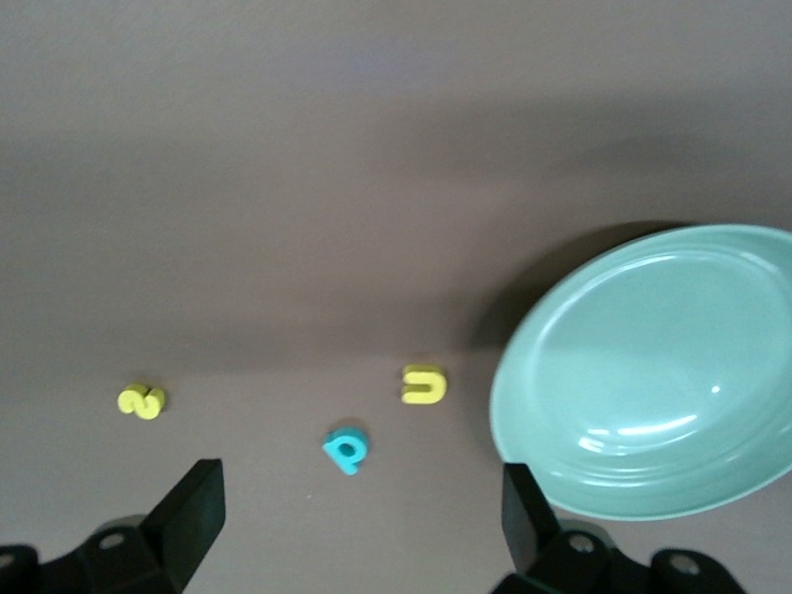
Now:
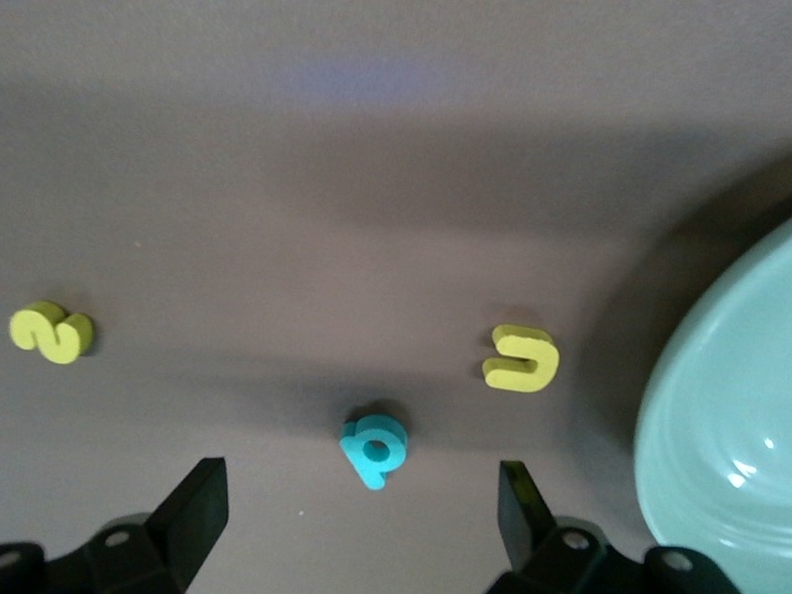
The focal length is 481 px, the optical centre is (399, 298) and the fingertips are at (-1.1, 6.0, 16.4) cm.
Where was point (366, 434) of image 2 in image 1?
[339, 440]
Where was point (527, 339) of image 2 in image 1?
[423, 372]
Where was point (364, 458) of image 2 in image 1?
[341, 455]
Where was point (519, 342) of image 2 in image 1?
[418, 374]
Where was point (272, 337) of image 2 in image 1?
[274, 388]
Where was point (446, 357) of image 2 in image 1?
[378, 387]
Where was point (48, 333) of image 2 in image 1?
[140, 402]
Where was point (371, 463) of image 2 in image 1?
[346, 458]
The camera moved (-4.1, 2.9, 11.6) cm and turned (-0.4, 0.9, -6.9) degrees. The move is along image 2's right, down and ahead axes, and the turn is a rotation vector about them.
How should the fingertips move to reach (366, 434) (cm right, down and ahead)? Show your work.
Same point in image 1: (339, 440)
Lens distortion: small
Without the rotation = (339, 440) rotated by (0.4, -0.9, 6.9) degrees = (315, 428)
Disparity in x = 315 − 366 = -51 px
Pixels from centre = 315 − 399 = -84 px
Depth = (focal length × move right − pixels from centre × move ahead) ÷ disparity = (481 × (-4.1) − (-84) × 11.6) ÷ (-51) = (-1972.1 − (-974.4)) ÷ (-51) = -997.7 ÷ (-51) = 19.6 cm
Right of the camera = (x − centre x) × depth ÷ focal length = (366 − 399) × 19.6 ÷ 481 = -1.3 cm
Down from the camera = (y − centre y) × depth ÷ focal length = (434 − 298) × 19.6 ÷ 481 = 5.5 cm
Offset = (right, down, depth) − fingertips = (-1.3, 5.5, 19.6) − (-1.1, 6.0, 16.4) = (-0.2, -0.5, 3.2) cm
Would closing now pinch that exact spot? no
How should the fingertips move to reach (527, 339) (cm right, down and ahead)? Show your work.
Same point in image 1: (423, 372)
Lens distortion: small
Without the rotation = (423, 372) rotated by (0.4, -0.9, 6.9) degrees = (407, 370)
Disparity in x = 407 − 527 = -120 px
Pixels from centre = 407 − 399 = 8 px
Depth = (focal length × move right − pixels from centre × move ahead) ÷ disparity = (481 × (-4.1) − 8 × 11.6) ÷ (-120) = (-1972.1 − 92.8) ÷ (-120) = -2064.9 ÷ (-120) = 17.2 cm
Right of the camera = (x − centre x) × depth ÷ focal length = (527 − 399) × 17.2 ÷ 481 = 4.6 cm
Down from the camera = (y − centre y) × depth ÷ focal length = (339 − 298) × 17.2 ÷ 481 = 1.5 cm
Offset = (right, down, depth) − fingertips = (4.6, 1.5, 17.2) − (-1.1, 6.0, 16.4) = (5.7, -4.5, 0.8) cm
Would closing now pinch that exact spot? no
